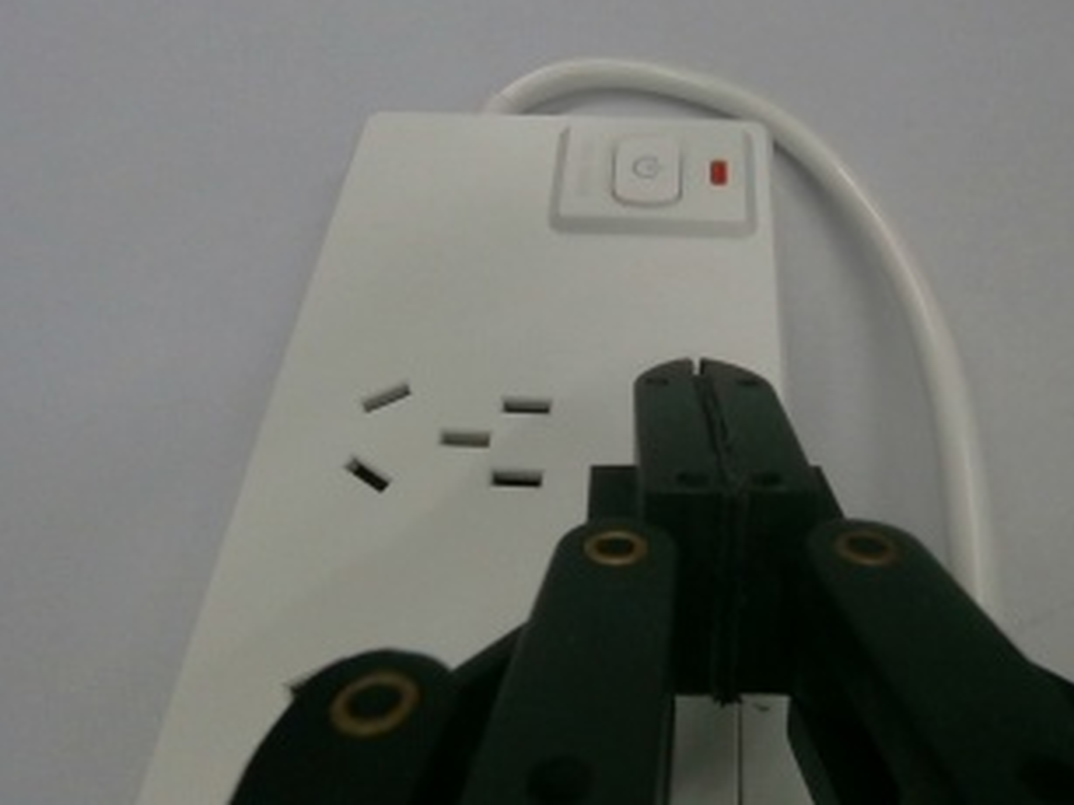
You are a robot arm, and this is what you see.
<question>how wide the switch is?</question>
<answer>Looks like 1.2 cm.</answer>
<question>how far between the white power strip near [453, 316] and the red light near [722, 176]</question>
<answer>Looks like 5.9 cm.</answer>
<question>Tell me the distance from the viewpoint to the switch.</question>
<answer>The camera is 14.7 cm from the switch.</answer>
